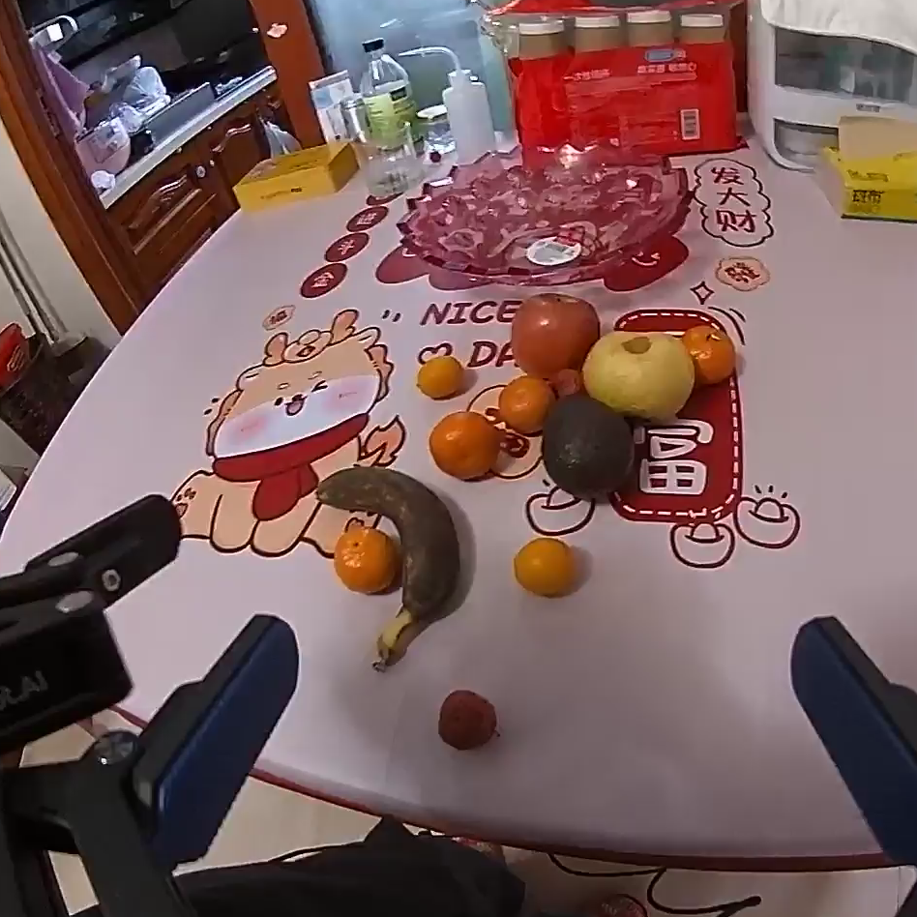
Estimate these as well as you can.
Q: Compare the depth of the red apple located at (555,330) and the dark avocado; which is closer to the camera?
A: The dark avocado.
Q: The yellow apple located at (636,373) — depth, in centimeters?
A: 36.8 cm.
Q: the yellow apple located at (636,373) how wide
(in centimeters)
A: 7.4 cm.
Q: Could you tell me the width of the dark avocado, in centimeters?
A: 5.4 cm.
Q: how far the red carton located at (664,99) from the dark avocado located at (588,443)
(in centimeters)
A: 53.0 cm.
